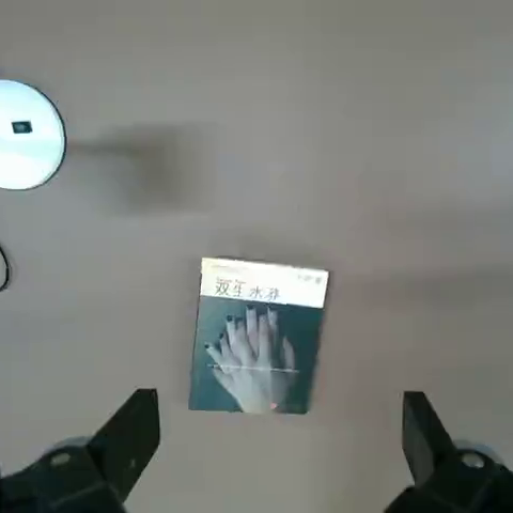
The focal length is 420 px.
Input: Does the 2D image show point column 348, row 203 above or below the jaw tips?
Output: Above.
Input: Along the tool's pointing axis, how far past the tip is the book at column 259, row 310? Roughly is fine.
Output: Roughly 15 in.
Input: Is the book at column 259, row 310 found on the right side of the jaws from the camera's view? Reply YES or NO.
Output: NO.
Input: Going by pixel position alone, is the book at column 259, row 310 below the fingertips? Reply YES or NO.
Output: NO.
